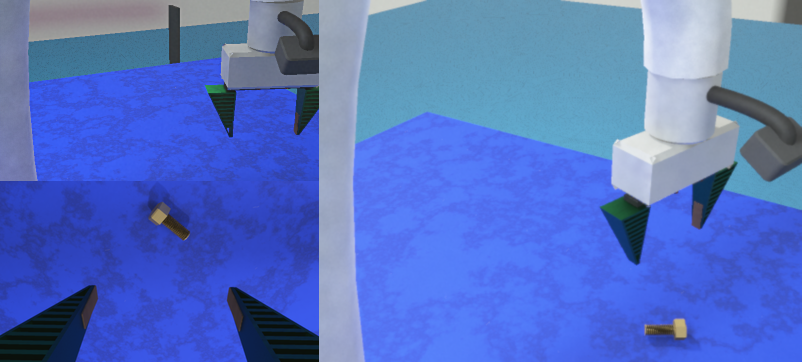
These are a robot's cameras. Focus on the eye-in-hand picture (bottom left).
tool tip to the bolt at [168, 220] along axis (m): 0.093
